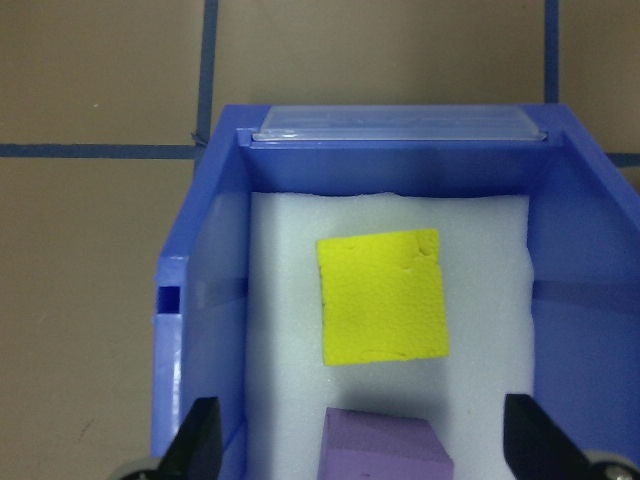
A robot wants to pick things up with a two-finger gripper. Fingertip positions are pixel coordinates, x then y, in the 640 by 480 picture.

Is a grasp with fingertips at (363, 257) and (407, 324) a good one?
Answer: No

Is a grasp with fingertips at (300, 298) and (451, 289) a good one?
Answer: Yes

